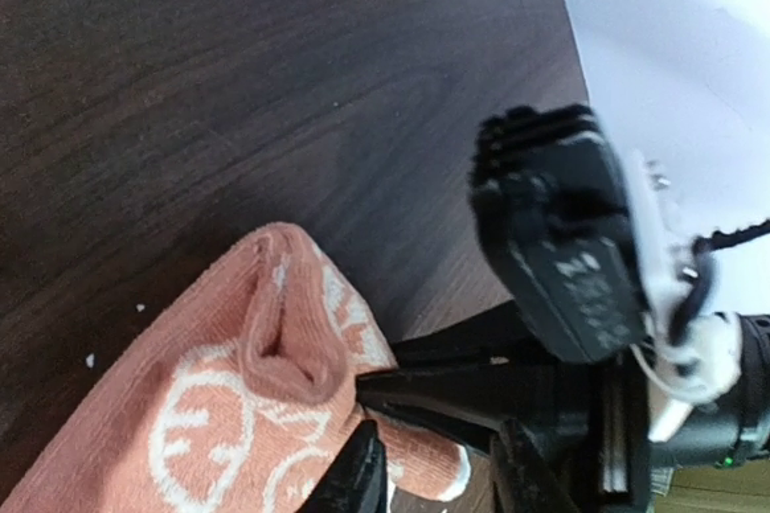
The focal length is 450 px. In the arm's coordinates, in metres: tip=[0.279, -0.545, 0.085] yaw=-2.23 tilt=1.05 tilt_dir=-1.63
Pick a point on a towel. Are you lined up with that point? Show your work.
Towel: at (228, 410)
Spot straight below the gripper: (306, 394)
Offset right in the picture ≈ -0.019 m
Offset up in the picture ≈ -0.006 m
Picture right, in the arm's axes = (cos(yaw), sin(yaw)) = (cos(-2.23), sin(-2.23)) = (-0.612, -0.790)
Picture up, in the arm's axes = (-sin(yaw), cos(yaw)) = (0.790, -0.612)
Move = offset right × picture right + offset up × picture up = -0.019 × (-0.612, -0.790) + (-0.006) × (0.790, -0.612) = (0.007, 0.019) m
Target = tip + move = (0.279, -0.545) + (0.007, 0.019) = (0.286, -0.526) m
Distance to move = √(0.007² + 0.019²) = 0.02025 m
Lined up (within 0.02 m)? 0.02025 ≥ 0.02, so no
